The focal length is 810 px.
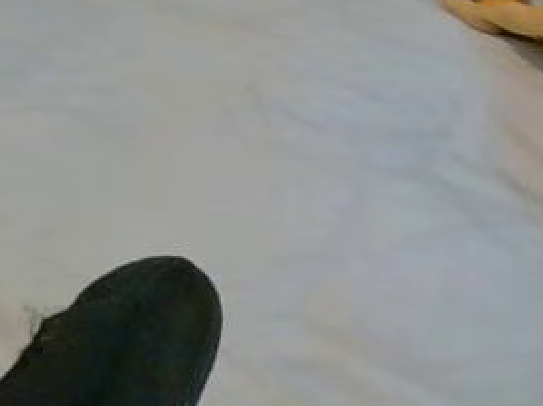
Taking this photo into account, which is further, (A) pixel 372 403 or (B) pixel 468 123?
(B) pixel 468 123

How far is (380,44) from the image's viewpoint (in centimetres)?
46.3

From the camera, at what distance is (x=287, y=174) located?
396 millimetres

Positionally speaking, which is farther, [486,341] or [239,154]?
[239,154]

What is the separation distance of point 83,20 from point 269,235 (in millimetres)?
201

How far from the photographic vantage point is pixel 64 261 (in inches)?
14.38

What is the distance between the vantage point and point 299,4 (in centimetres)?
49.2

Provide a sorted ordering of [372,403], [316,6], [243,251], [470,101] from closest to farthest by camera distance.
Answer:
[372,403] < [243,251] < [470,101] < [316,6]

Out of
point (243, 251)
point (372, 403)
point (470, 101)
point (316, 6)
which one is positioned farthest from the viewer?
point (316, 6)

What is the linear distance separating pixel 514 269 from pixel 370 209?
7.2 cm

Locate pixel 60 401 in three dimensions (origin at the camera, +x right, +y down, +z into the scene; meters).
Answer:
(-0.017, 0.017, 0.071)

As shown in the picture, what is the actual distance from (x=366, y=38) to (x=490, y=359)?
0.709 ft

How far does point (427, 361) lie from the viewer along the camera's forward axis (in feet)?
1.07

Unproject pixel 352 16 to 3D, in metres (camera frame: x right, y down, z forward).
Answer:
(0.049, -0.109, 0.482)

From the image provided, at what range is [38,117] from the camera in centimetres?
43.3

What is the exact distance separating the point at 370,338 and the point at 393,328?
1.1cm

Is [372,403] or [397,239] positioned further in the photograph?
[397,239]

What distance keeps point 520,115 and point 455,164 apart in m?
0.05

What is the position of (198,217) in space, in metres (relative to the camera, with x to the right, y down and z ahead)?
(-0.032, 0.008, 0.379)

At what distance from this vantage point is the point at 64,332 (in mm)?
83

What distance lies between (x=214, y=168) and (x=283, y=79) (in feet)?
0.25

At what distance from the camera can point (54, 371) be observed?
7.6 centimetres

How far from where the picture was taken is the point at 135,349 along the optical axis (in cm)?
8.0
